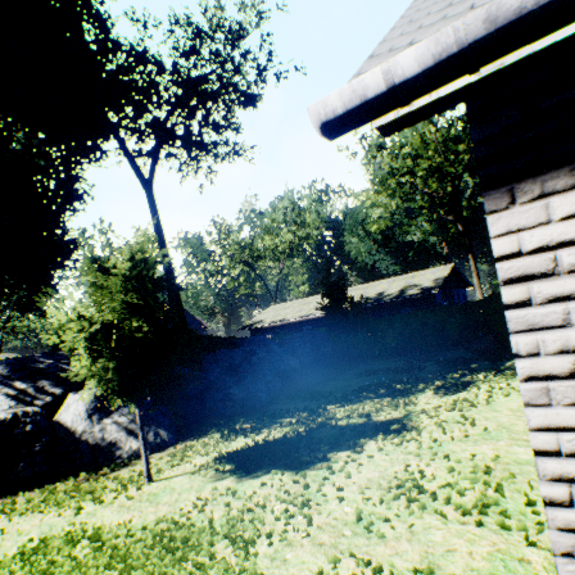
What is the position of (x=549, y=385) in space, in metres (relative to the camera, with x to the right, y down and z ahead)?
(1.20, 0.46, 1.86)

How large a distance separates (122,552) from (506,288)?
5424 millimetres

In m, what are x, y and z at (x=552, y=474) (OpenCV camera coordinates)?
(1.23, 0.87, 1.85)

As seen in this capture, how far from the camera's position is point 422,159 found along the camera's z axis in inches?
1629

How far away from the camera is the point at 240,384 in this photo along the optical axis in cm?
1482

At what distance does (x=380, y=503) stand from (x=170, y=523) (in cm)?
297

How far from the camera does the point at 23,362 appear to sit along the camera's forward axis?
37.1ft

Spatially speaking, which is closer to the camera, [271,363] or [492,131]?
[492,131]

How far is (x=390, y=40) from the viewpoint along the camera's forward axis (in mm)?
2625

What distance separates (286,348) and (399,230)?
187 ft

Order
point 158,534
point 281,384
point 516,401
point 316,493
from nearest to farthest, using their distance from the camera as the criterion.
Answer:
point 158,534 < point 316,493 < point 516,401 < point 281,384

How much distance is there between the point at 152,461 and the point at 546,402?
9269 mm

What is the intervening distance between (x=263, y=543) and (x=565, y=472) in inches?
152

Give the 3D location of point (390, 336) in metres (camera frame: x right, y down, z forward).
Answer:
(6.31, 3.13, 24.94)

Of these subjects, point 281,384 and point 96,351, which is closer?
point 96,351

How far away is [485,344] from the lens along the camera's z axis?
19261mm

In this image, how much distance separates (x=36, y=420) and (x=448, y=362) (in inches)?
569

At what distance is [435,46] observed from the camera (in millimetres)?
1737

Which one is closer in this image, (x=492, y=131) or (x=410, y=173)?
(x=492, y=131)

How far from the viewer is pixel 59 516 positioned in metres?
6.65

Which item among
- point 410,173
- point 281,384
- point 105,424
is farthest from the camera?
point 410,173

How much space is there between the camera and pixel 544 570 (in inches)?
125

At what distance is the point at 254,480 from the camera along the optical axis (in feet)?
22.3
